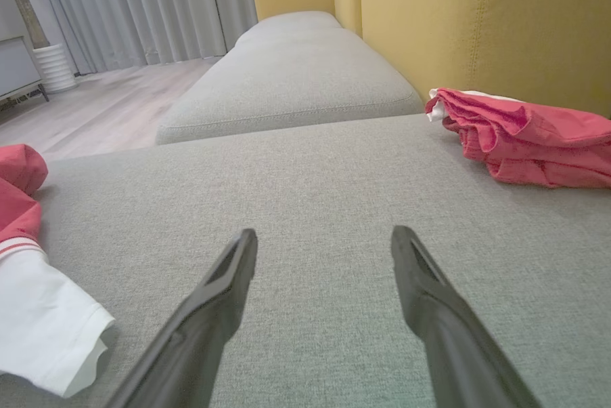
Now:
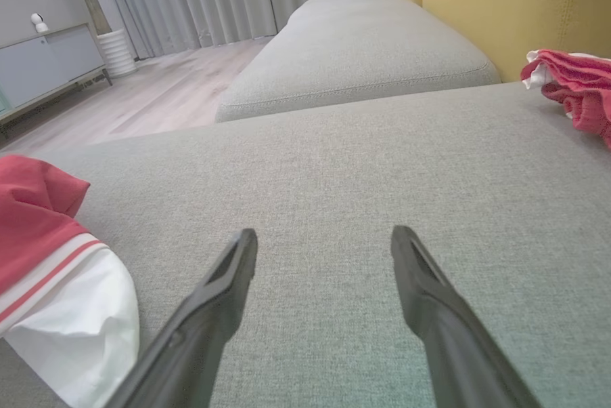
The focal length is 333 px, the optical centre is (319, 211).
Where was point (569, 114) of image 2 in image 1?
[462, 143]
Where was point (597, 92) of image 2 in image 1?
[475, 127]
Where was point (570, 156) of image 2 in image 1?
[458, 180]
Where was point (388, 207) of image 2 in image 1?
[301, 228]
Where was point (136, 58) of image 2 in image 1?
[76, 73]
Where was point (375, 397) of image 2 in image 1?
[272, 397]
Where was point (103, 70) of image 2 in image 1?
[39, 85]
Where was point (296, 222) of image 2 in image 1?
[217, 244]
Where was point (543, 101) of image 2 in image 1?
[445, 131]
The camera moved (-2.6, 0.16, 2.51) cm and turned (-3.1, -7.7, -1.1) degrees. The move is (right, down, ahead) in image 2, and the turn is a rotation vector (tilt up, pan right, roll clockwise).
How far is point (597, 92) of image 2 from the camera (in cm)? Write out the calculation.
In image 1: (475, 127)
Lens distortion: too large to triangulate
Depth by eye ≈ 21.7 cm
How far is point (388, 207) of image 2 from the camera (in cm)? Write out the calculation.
In image 1: (301, 228)
Lens distortion: small
Without the rotation = (301, 228) rotated by (3.1, 7.7, 1.1) degrees = (346, 210)
Shift in x = 346 - 388 = -42 px
Pixels from centre = 346 - 319 = 27 px
Depth = (focal length * move right - pixels from centre * move ahead) / shift = (333 * (-2.6) - 27 * 2.51) / (-42) = (-865.8 - 67.77) / (-42) = -933.57 / (-42) = 22.2 cm
